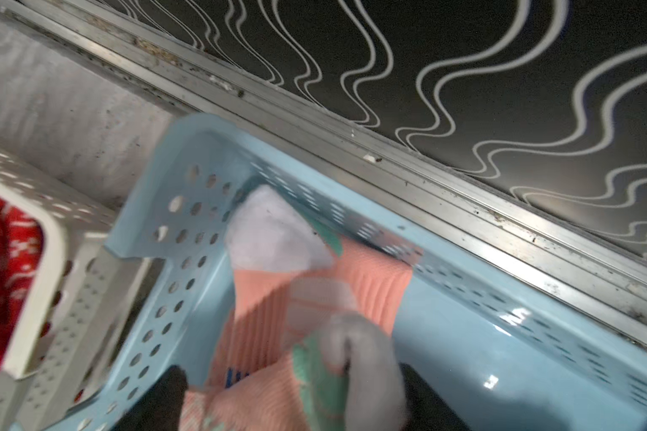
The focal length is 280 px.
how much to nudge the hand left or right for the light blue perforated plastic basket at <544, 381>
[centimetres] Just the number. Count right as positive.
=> +13.4
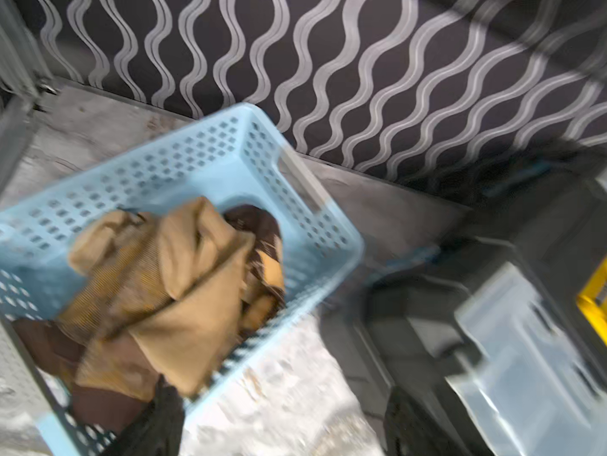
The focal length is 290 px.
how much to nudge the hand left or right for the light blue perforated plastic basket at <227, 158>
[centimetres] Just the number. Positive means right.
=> -7.7
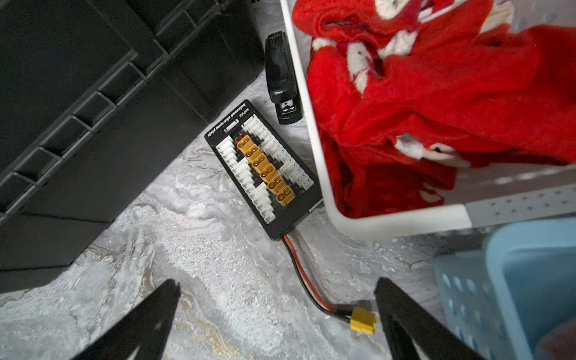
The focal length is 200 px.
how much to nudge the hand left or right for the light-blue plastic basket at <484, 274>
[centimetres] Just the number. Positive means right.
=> +9.9
